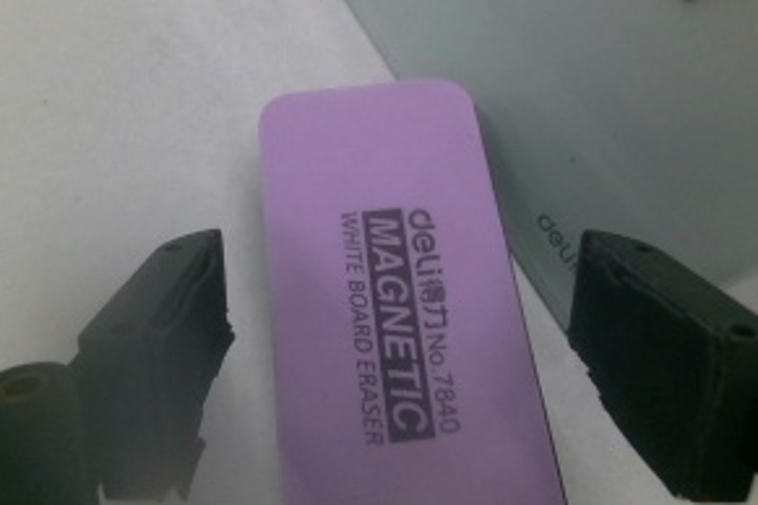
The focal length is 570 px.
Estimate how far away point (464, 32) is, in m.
0.140
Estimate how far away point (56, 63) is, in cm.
16.9
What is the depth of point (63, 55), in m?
0.170
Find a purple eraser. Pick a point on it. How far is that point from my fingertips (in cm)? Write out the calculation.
Where the fingertips would meet: at (392, 264), depth ≈ 11.2 cm
Purple eraser: at (420, 459), depth ≈ 10.1 cm
Ahead = object depth - fingertip depth = 10.1 - 11.2 = -1.1 cm
Right of the fingertips ≈ 0.4 cm
Down from the fingertips ≈ 3.4 cm
Straight-line distance = sqrt(ahead^2 + right^2 + down^2) = sqrt((-1.1)^2 + 0.4^2 + 3.4^2) = 3.6 cm
